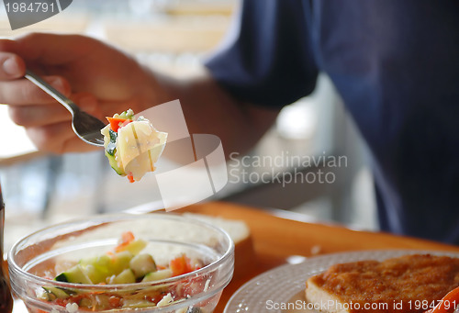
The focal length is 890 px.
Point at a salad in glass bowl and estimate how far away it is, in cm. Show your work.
Location: (122, 264)
Edge pixels: (10, 270), (232, 261)
Apparent size = √((232 − 10)² + (270 − 261)²) = 222 px
Physical size ≈ 15.8 cm
Depth = focal length × physical size / apparent size = 890 × 15.8 / 222 = 63.3 cm
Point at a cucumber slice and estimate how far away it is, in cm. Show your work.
Location: (74, 275)
Edge pixels: (56, 276), (88, 277)
Apparent size = √((88 − 56)² + (277 − 276)²) = 32 px
Physical size ≈ 2.2 cm
Depth = focal length × physical size / apparent size = 890 × 2.2 / 32 = 61.2 cm
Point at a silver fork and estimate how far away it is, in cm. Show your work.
Location: (78, 116)
Edge pixels: (27, 70), (103, 142)
Apparent size = √((103 − 27)² + (142 − 70)²) = 105 px
Physical size ≈ 7.3 cm
Depth = focal length × physical size / apparent size = 890 × 7.3 / 105 = 61.9 cm
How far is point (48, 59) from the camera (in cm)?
69.1
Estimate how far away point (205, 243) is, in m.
0.67
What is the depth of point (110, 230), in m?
0.69
